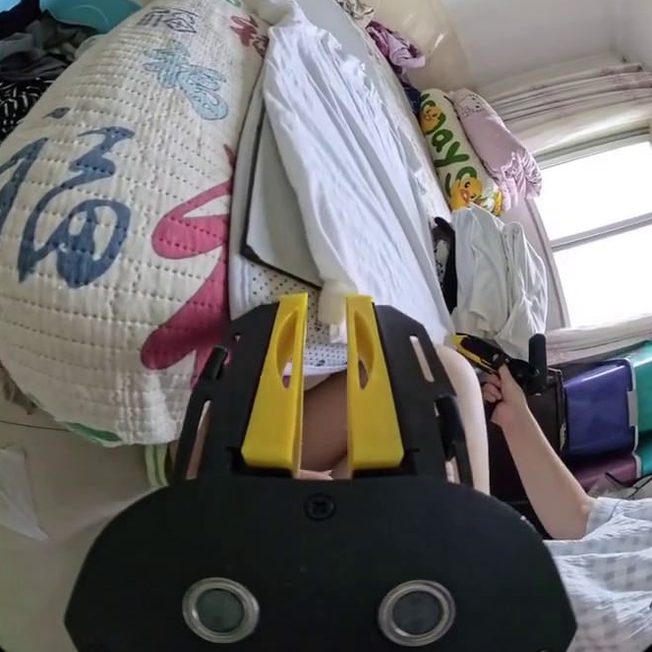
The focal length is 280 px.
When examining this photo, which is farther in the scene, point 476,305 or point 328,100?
point 476,305

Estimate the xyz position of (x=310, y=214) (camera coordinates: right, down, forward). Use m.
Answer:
(-0.014, -0.094, 0.223)

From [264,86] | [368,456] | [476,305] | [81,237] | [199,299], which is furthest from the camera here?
[476,305]

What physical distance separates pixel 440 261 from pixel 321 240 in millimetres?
627

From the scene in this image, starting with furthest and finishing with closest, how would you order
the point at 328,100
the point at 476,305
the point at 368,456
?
the point at 476,305 → the point at 328,100 → the point at 368,456

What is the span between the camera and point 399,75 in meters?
1.479

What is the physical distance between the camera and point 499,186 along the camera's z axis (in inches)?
50.54

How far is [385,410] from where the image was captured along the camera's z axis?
75mm

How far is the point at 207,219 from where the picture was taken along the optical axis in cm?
16.5

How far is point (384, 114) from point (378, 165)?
0.313 meters

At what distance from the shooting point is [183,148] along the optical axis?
0.496ft

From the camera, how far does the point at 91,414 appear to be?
0.130 m

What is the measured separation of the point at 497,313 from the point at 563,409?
0.771 metres

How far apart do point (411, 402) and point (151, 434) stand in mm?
178

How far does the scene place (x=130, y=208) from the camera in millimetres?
121

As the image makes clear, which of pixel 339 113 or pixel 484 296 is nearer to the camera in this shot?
pixel 339 113

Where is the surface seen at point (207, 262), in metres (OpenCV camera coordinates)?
(-0.075, -0.039, 0.162)

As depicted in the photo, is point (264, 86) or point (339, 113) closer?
point (264, 86)

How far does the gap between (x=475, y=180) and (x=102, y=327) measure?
5.550 ft

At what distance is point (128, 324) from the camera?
0.126 meters

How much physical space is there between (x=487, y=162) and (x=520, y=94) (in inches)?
50.23

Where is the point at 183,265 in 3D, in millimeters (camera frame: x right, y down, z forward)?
(-84, -34, 147)

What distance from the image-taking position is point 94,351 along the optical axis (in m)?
0.116
